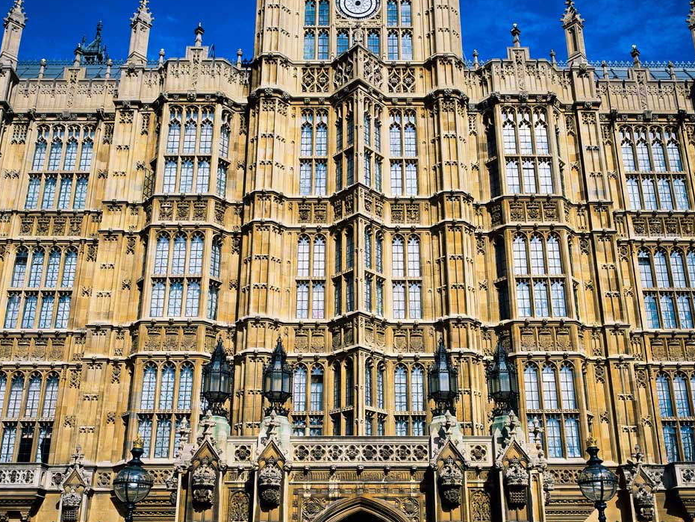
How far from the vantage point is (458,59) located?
39.1 metres

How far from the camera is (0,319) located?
3564 cm

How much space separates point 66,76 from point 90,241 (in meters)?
9.72

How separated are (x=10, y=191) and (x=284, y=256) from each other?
1380cm

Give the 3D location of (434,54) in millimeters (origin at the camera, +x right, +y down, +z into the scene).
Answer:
(4252, -10026, 38972)

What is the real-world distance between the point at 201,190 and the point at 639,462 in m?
22.0

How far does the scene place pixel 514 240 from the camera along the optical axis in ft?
118

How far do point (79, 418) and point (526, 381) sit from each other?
731 inches

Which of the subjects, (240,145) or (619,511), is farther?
(240,145)

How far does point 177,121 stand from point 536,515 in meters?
24.1

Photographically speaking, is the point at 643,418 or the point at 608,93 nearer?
the point at 643,418

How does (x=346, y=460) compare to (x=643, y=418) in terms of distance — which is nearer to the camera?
(x=346, y=460)

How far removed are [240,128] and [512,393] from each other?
62.9ft

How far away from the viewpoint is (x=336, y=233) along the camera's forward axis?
35735mm

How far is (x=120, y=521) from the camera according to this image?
3139 cm

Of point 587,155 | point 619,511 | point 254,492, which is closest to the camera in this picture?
point 254,492

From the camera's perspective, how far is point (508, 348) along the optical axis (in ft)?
112

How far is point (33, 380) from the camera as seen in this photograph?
114 ft

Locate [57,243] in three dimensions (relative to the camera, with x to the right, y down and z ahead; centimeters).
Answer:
(-1332, -82, 3709)

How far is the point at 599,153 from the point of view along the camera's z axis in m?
38.0

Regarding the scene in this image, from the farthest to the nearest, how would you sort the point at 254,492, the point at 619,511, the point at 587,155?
the point at 587,155, the point at 619,511, the point at 254,492

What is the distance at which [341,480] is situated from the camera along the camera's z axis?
1031 inches

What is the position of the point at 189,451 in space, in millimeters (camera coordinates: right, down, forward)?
(-5154, 6201, 26172)
